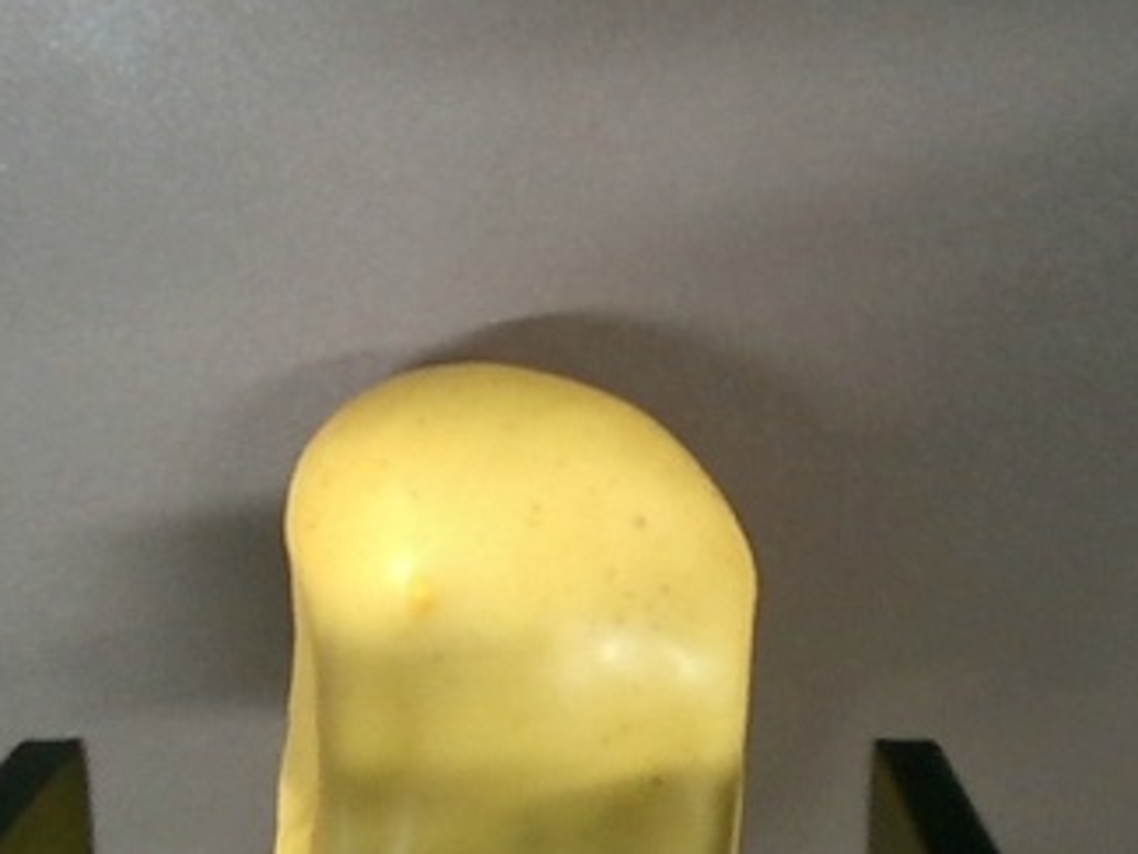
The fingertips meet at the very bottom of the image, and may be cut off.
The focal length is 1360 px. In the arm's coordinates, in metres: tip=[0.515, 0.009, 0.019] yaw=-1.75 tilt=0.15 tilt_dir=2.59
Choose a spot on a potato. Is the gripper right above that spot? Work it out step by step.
Potato: at (516, 691)
Going straight down, the gripper lands at: (482, 832)
Error right in the image ≈ 0.006 m
Error up in the image ≈ 0.028 m
Image right, in the arm's axes = (cos(yaw), sin(yaw)) = (cos(-1.75), sin(-1.75)) = (-0.178, -0.984)
Image up, in the arm's axes = (-sin(yaw), cos(yaw)) = (0.984, -0.178)
Move = error right × image right + error up × image up = 0.006 × (-0.178, -0.984) + 0.028 × (0.984, -0.178) = (0.026, -0.011) m
New position = tip + move = (0.515, 0.009) + (0.026, -0.011) = (0.541, -0.002) m
Length of the move = √(0.026² + (-0.011)²) = 0.028 m
Lined up (within 0.02 m)? 0.028 ≥ 0.02, so no
